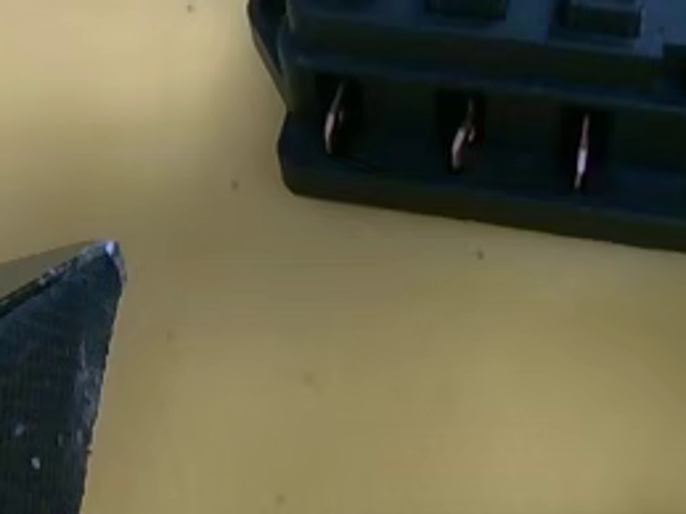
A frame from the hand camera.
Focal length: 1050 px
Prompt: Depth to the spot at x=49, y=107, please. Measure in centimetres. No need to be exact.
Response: Approximately 15 cm.

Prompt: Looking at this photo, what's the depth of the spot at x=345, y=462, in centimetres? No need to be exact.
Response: The camera is 12 cm from the spot at x=345, y=462.

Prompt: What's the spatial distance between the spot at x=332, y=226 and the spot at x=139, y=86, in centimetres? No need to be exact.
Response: Looks like 4 cm.

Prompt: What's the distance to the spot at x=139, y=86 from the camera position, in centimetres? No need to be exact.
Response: It's roughly 15 cm from the lens.

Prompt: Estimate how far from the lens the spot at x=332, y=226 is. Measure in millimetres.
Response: Approximately 143 mm.

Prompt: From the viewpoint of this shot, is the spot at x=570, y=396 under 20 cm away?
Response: Yes.

